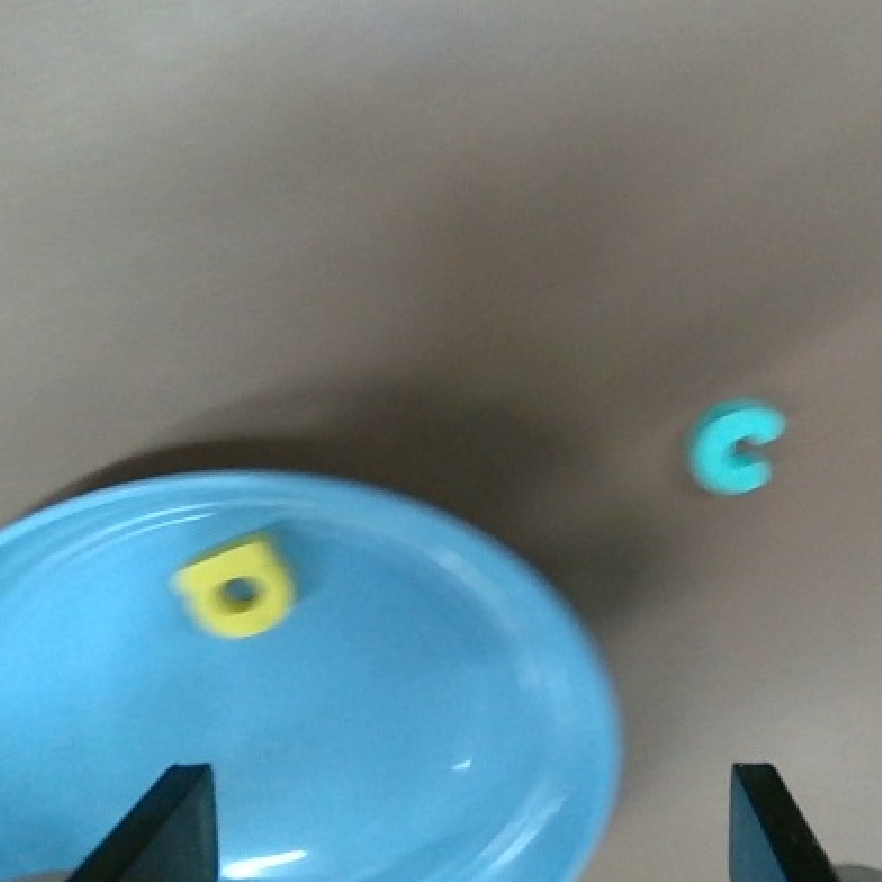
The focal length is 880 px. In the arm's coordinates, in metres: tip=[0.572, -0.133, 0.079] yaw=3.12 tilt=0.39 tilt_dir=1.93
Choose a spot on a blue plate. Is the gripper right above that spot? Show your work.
Blue plate: pixel (412, 741)
Where the gripper would land: (449, 574)
Error right in the image: about -0.014 m
Error up in the image: about -0.061 m
Image right, in the arm's axes = (cos(yaw), sin(yaw)) = (cos(3.12), sin(3.12)) = (-1.000, 0.022)
Image up, in the arm's axes = (-sin(yaw), cos(yaw)) = (-0.022, -1.000)
Move = error right * image right + error up * image up = -0.014 * (-1.000, 0.022) + (-0.061) * (-0.022, -1.000) = (0.015, 0.061) m
Target = tip + move = (0.572, -0.133) + (0.015, 0.061) = (0.587, -0.072) m
Length of the move = sqrt(0.015^2 + 0.061^2) = 0.063 m
Lined up (within 0.02 m)? 0.063 >= 0.02, so no
